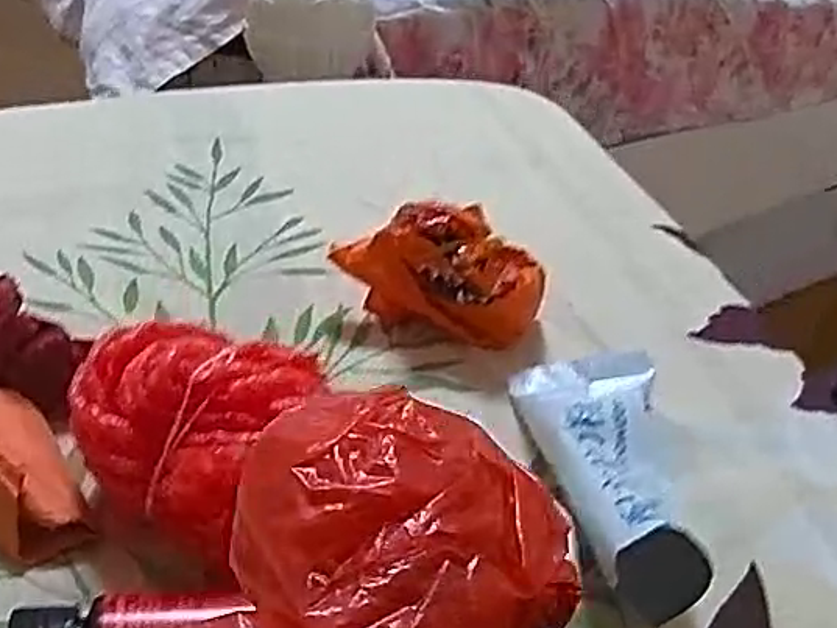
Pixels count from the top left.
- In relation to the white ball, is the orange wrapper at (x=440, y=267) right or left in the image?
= right
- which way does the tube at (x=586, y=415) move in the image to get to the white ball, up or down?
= up
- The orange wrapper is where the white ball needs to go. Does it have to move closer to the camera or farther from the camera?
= closer
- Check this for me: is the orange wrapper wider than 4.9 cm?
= no
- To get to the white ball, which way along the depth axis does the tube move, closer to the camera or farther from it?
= farther
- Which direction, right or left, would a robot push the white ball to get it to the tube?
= right
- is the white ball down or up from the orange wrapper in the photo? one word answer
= up
